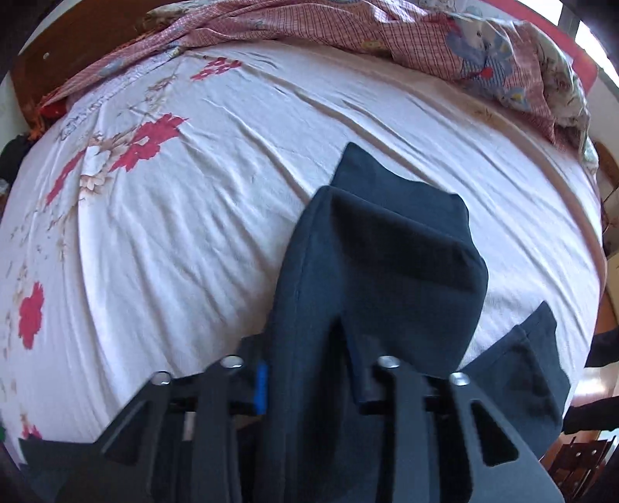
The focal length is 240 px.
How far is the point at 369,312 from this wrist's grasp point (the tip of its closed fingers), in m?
0.033

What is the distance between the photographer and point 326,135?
201 millimetres

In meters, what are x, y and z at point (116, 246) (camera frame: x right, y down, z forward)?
(-0.165, -0.011, 0.154)

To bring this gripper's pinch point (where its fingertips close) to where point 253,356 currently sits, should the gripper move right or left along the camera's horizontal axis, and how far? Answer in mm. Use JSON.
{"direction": "left", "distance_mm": 22}

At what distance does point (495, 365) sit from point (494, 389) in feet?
0.058

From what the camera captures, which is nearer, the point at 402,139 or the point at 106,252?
the point at 106,252

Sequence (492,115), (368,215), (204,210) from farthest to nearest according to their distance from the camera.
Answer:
(492,115) > (204,210) > (368,215)

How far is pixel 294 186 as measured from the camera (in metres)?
0.175

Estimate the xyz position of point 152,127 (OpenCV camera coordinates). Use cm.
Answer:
(-21.0, -17.5, 22.9)

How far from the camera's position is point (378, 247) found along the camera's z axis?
0.141 meters

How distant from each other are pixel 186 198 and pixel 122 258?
2.91 inches

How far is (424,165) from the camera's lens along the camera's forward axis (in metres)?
0.186

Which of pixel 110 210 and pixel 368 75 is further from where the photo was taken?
pixel 368 75

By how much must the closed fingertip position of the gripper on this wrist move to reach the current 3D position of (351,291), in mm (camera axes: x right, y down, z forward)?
(22, -18, 6)

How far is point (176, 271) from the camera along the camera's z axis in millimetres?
146

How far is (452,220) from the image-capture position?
0.156 meters

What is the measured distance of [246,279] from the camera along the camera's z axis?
0.473 feet

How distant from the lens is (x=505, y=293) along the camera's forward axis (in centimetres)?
13.8

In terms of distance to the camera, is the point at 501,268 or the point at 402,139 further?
the point at 402,139

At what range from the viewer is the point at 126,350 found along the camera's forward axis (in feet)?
0.395

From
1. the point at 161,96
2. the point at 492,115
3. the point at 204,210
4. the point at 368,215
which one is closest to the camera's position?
the point at 368,215

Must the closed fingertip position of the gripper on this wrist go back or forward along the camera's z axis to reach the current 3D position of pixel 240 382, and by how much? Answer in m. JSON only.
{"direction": "back", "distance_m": 0.059}

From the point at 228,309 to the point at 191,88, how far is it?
360mm

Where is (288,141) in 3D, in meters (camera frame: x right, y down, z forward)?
(-0.020, -0.107, 0.197)

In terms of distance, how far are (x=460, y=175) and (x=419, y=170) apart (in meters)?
0.044

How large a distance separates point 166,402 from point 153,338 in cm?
9.5

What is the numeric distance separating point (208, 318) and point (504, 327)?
0.205 metres
